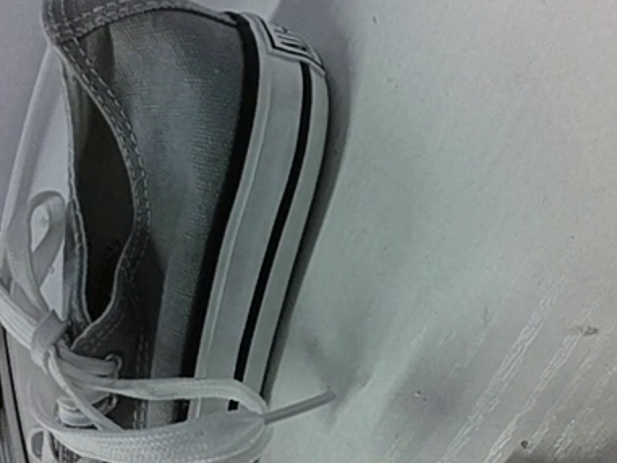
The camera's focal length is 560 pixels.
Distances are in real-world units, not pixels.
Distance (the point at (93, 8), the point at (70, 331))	86 mm
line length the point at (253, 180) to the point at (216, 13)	47 mm
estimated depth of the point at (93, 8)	128 mm
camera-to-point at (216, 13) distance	139 mm
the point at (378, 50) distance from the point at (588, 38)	59 mm
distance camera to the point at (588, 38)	93 mm
